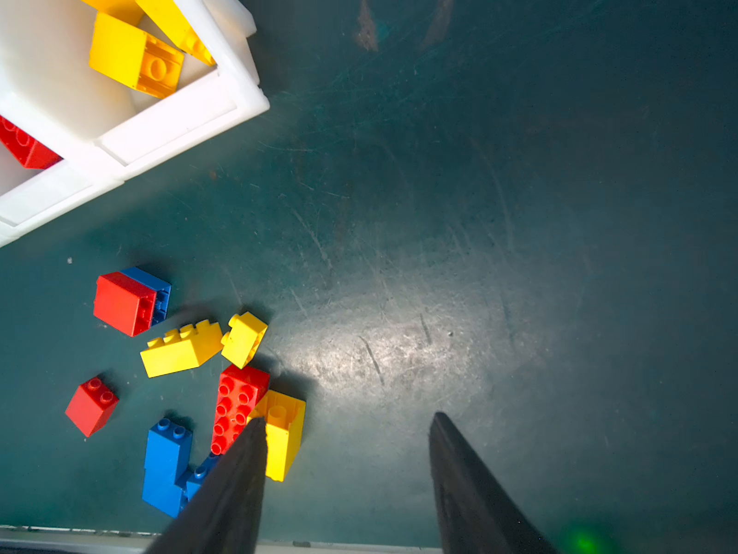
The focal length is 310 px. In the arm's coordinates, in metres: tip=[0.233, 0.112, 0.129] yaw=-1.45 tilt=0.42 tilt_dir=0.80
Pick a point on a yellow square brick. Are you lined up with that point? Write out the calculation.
Yellow square brick: at (242, 339)
Going straight down, the gripper lands at: (384, 312)
Offset right in the image ≈ -0.101 m
Offset up in the image ≈ -0.023 m
Image right, in the arm's axes = (cos(yaw), sin(yaw)) = (cos(-1.45), sin(-1.45)) = (0.121, -0.993)
Image up, in the arm's axes = (-sin(yaw), cos(yaw)) = (0.993, 0.121)
Move = offset right * image right + offset up * image up = -0.101 * (0.121, -0.993) + (-0.023) * (0.993, 0.121) = (-0.035, 0.098) m
Goal = tip + move = (0.233, 0.112) + (-0.035, 0.098) = (0.198, 0.210) m
Length of the move = sqrt((-0.035)^2 + 0.098^2) = 0.104 m
Lined up (within 0.02 m)? 0.104 >= 0.02, so no
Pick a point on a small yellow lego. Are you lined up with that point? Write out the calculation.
Small yellow lego: at (128, 54)
Going straight down, the gripper lands at: (384, 312)
Offset right in the image ≈ -0.148 m
Offset up in the image ≈ 0.148 m
Image right, in the arm's axes = (cos(yaw), sin(yaw)) = (cos(-1.45), sin(-1.45)) = (0.121, -0.993)
Image up, in the arm's axes = (-sin(yaw), cos(yaw)) = (0.993, 0.121)
Move = offset right * image right + offset up * image up = -0.148 * (0.121, -0.993) + 0.148 * (0.993, 0.121) = (0.129, 0.165) m
Goal = tip + move = (0.233, 0.112) + (0.129, 0.165) = (0.362, 0.277) m
Length of the move = sqrt(0.129^2 + 0.165^2) = 0.209 m
Lined up (within 0.02 m)? 0.209 >= 0.02, so no
